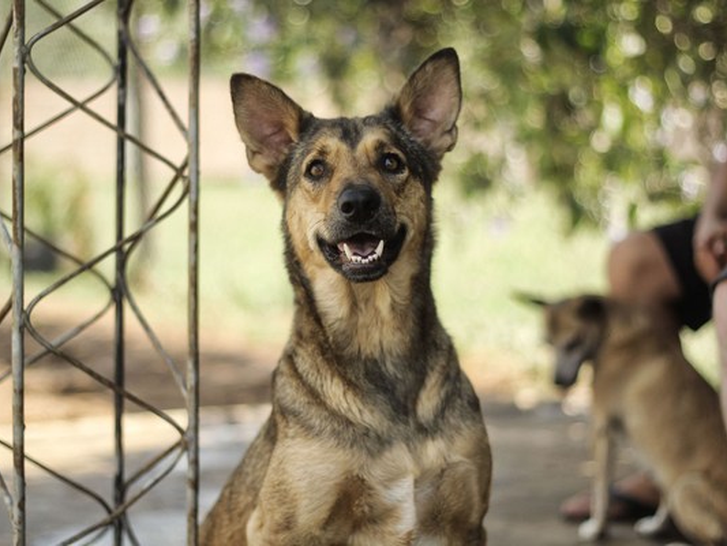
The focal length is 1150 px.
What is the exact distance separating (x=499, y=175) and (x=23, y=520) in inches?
197

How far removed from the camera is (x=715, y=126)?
6.46m

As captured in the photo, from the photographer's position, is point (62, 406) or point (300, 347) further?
point (62, 406)

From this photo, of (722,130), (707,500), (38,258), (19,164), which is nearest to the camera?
(19,164)

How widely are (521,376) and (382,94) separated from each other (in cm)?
232

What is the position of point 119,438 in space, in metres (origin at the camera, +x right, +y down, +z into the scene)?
(-0.72, 0.49, 3.42)

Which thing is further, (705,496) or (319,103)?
(319,103)

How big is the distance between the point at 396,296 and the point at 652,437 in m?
1.74

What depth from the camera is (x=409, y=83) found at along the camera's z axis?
10.6 ft

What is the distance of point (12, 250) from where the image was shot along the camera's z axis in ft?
8.84

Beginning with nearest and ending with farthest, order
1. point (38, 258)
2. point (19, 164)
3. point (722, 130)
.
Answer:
point (19, 164) < point (722, 130) < point (38, 258)

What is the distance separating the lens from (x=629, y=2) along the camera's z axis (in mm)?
5711

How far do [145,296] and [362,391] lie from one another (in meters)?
7.96

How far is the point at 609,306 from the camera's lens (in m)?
4.79

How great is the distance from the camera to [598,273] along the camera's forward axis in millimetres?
10544

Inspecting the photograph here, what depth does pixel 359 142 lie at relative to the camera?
10.2ft

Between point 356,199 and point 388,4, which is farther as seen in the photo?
point 388,4

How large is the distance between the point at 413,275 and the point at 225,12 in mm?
4568

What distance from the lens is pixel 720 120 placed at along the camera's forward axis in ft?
20.7

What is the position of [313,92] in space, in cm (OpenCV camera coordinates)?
(-45, -161, 1026)

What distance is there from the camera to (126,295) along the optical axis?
3.36 meters

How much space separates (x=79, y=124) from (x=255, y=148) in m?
11.5

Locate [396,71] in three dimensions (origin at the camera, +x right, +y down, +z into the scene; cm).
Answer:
(21, -130, 747)
